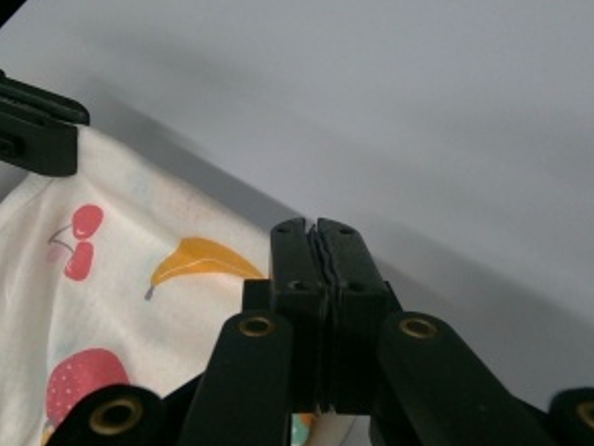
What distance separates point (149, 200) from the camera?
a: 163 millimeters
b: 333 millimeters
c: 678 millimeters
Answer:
a: 163 millimeters
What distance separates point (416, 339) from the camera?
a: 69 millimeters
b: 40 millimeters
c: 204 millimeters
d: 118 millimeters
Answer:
a: 69 millimeters
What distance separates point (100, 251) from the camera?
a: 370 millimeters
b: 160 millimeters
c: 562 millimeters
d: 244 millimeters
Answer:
b: 160 millimeters
